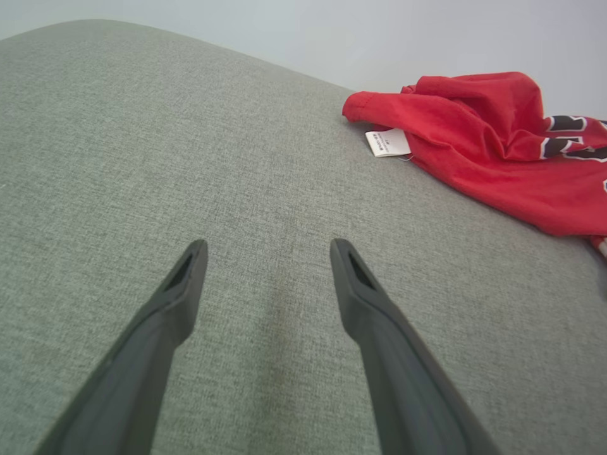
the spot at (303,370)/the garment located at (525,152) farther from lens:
The garment located at (525,152)
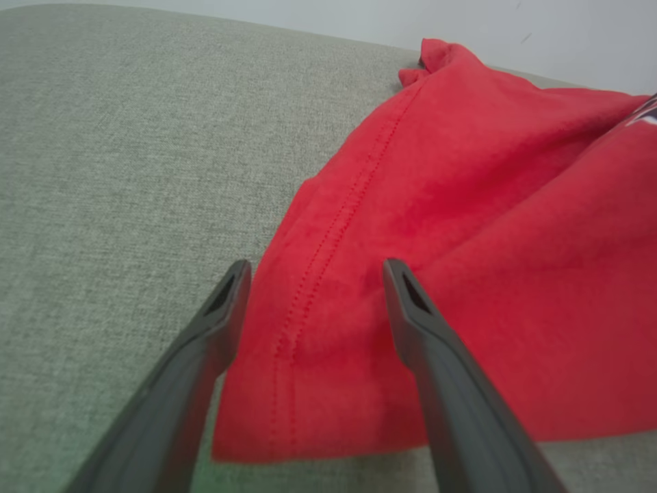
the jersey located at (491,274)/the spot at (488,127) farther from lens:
The spot at (488,127)
